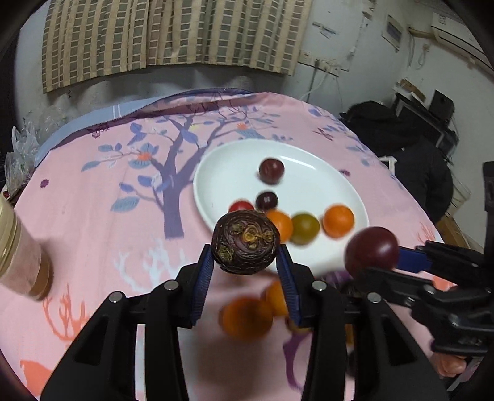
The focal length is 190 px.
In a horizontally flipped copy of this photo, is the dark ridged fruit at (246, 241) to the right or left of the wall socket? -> right
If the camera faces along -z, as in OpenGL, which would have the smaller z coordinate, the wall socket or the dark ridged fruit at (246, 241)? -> the wall socket
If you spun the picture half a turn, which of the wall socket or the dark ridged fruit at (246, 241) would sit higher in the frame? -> the dark ridged fruit
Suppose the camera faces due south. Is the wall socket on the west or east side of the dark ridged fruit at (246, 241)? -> west
